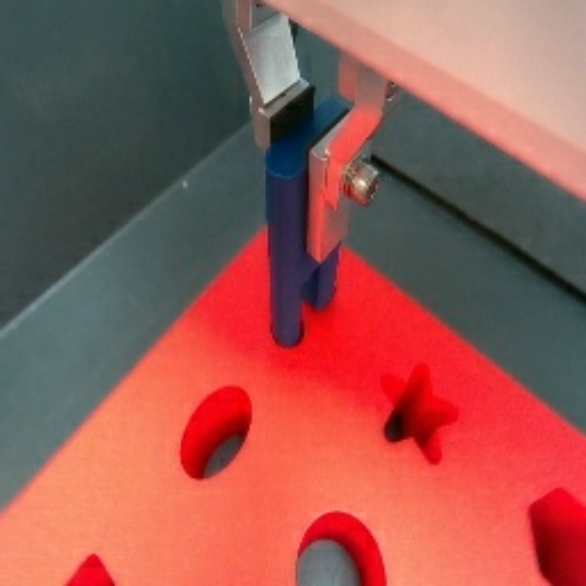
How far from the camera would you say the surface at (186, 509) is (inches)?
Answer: 5.8 in
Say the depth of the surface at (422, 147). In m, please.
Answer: 0.299 m
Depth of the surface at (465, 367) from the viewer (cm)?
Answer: 17.9 cm
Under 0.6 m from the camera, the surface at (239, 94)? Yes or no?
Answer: yes
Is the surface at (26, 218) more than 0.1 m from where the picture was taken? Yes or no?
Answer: yes
